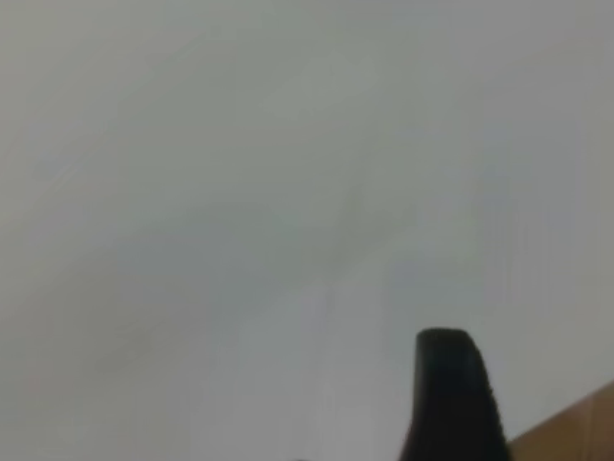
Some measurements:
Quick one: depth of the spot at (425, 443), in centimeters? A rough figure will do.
10 centimeters

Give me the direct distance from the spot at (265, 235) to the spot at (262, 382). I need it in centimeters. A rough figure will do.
7 centimeters

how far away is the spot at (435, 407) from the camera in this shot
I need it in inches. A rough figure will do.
4 inches

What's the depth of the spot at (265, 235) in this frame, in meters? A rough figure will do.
0.42 meters

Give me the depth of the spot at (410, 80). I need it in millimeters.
454 millimeters

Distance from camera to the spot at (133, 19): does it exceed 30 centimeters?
yes

